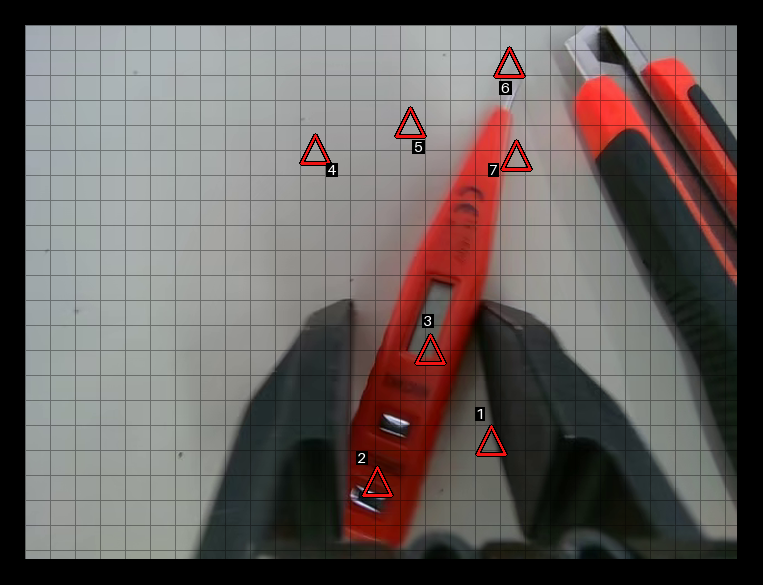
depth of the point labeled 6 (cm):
11.7
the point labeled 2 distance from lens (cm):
8.7
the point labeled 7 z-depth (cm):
10.8
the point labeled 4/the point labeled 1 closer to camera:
point labeled 1
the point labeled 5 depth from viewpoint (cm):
11.1
